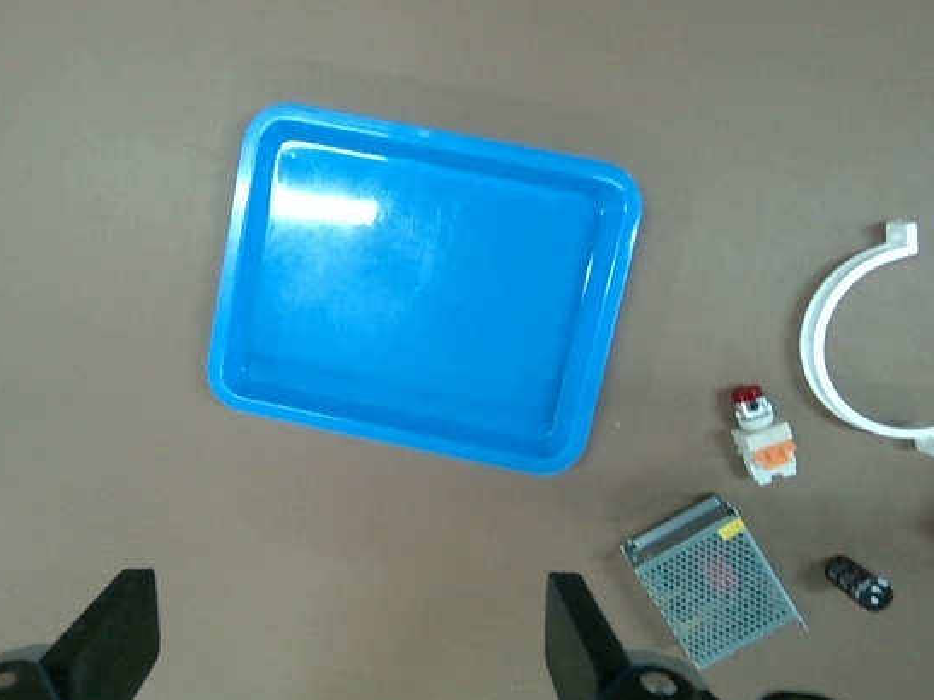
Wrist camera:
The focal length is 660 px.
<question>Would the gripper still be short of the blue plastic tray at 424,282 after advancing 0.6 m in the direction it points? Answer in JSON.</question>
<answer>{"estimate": false}</answer>
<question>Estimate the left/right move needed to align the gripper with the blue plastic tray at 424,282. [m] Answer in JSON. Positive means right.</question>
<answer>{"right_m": 0.04}</answer>
